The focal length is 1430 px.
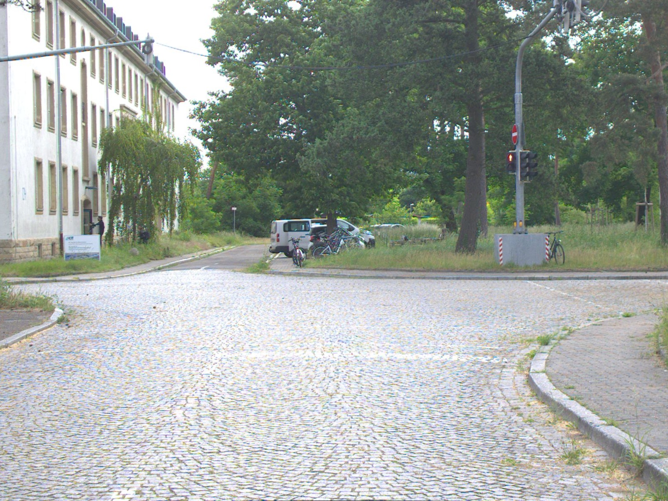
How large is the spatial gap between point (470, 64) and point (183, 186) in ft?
96.0

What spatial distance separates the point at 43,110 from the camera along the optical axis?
56.4m

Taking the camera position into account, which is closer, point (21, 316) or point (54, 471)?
point (54, 471)

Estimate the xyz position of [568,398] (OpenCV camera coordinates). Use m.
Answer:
(1.98, 1.24, 12.08)

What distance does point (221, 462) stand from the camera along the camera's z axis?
9.26 meters

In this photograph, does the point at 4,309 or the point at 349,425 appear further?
the point at 4,309

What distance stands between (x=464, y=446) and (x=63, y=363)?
295 inches

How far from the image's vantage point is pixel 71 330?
21543 millimetres

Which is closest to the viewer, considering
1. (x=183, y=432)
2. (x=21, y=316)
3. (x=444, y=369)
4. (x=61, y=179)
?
(x=183, y=432)

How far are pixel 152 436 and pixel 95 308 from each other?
16649mm

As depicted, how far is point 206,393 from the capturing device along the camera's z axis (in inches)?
506

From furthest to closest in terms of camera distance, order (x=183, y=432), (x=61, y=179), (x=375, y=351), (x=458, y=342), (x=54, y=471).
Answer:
(x=61, y=179)
(x=458, y=342)
(x=375, y=351)
(x=183, y=432)
(x=54, y=471)

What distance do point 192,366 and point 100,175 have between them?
2166 inches

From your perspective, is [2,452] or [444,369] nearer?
[2,452]

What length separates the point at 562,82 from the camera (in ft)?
144

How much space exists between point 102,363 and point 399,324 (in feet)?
20.3

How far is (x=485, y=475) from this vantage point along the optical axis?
28.8ft

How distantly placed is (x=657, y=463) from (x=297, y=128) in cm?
5128

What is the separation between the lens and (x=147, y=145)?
71530 millimetres

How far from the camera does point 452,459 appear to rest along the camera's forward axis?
931cm

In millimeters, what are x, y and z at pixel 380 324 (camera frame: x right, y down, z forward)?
(703, 1092, 21315)

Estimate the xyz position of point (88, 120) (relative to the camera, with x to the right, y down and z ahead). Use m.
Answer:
(-11.54, -6.05, 67.26)

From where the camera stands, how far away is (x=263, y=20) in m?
62.7
